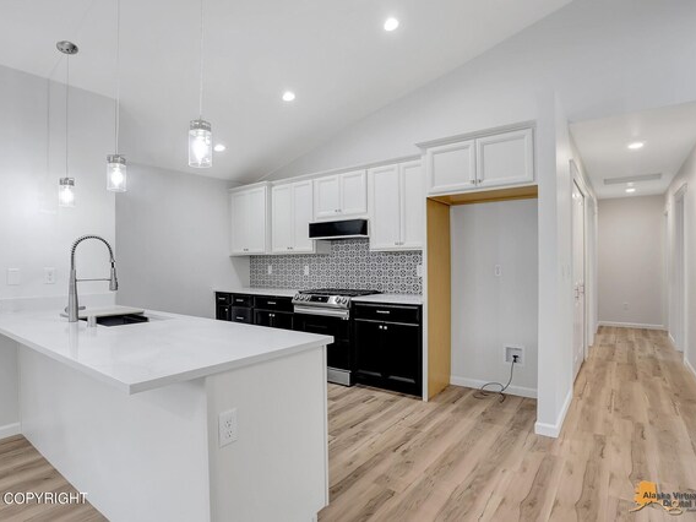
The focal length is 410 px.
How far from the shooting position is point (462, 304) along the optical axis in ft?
13.3

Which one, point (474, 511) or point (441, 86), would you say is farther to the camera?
point (441, 86)

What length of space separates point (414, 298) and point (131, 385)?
2.95 meters

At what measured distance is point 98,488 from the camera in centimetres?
205

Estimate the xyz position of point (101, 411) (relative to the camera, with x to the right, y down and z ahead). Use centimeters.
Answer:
(-120, 73, 200)

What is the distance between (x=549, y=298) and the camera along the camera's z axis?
2.89 meters

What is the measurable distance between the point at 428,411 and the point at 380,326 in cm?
86

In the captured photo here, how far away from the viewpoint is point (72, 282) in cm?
239

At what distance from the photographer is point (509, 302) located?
379 cm

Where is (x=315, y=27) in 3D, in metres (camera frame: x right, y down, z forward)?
(-0.26, -1.84, 3.23)

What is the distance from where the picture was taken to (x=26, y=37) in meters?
2.71

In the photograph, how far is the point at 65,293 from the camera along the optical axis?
3.19m

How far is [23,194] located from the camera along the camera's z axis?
3000mm

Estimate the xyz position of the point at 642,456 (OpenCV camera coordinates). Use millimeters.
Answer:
(1841, 1222, 2568)

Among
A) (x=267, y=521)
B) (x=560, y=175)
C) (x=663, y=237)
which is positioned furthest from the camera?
(x=663, y=237)

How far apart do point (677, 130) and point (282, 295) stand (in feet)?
13.5

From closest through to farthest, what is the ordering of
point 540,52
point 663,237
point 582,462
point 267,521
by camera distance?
1. point 267,521
2. point 582,462
3. point 540,52
4. point 663,237

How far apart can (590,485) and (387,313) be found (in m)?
1.97

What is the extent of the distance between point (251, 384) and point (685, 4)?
409 centimetres

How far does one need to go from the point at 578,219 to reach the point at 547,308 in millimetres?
2219

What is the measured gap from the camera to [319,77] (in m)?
3.86

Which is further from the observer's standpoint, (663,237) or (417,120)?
(663,237)

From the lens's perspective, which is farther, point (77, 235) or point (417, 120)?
point (417, 120)
